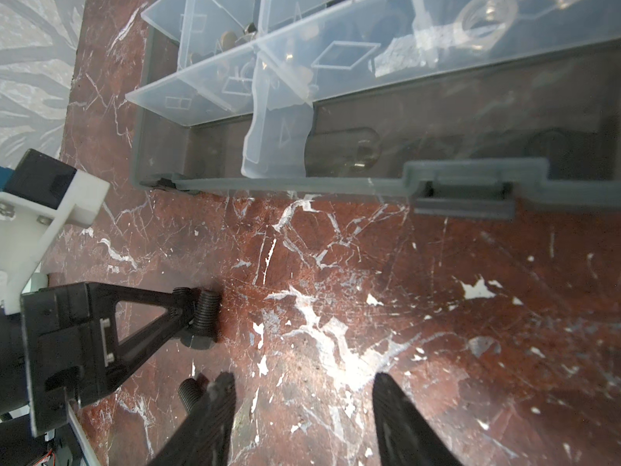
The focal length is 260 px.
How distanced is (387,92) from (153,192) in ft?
0.863

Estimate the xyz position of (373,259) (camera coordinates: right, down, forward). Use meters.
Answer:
(0.035, 0.014, 0.152)

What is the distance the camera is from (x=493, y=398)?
0.118 m

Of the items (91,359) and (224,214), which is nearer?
(91,359)

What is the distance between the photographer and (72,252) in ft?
1.353

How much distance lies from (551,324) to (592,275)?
23 mm

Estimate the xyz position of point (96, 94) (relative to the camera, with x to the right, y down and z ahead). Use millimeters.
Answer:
(-350, -211, 415)

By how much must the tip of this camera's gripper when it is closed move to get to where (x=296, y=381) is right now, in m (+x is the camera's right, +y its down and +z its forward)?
(-0.004, 0.040, 0.077)

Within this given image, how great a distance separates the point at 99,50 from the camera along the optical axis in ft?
1.389

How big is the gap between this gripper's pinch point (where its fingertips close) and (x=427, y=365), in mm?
75

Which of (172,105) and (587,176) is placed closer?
(587,176)

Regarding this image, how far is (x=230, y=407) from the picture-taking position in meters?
0.086

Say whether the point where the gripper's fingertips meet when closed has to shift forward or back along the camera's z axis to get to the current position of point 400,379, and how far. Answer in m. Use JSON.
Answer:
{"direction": "forward", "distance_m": 0.045}

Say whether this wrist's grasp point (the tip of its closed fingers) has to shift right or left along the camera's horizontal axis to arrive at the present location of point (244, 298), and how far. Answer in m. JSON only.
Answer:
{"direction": "left", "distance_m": 0.046}

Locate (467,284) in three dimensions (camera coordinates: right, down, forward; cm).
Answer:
(7.4, 2.3, 12.7)

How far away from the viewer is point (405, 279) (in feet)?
0.464

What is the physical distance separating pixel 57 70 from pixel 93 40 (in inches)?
7.01

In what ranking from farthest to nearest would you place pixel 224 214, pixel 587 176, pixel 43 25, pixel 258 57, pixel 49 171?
pixel 43 25 → pixel 224 214 → pixel 49 171 → pixel 258 57 → pixel 587 176

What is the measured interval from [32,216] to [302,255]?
16.6cm

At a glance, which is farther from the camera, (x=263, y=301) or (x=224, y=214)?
(x=224, y=214)

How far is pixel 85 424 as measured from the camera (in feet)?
1.092

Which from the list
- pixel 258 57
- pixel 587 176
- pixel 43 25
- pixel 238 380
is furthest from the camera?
pixel 43 25

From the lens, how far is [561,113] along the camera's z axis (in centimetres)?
11.4

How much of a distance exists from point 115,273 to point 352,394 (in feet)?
1.062

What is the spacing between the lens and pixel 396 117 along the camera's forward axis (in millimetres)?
150

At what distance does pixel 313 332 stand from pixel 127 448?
10.90 inches

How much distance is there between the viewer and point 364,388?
14.8cm
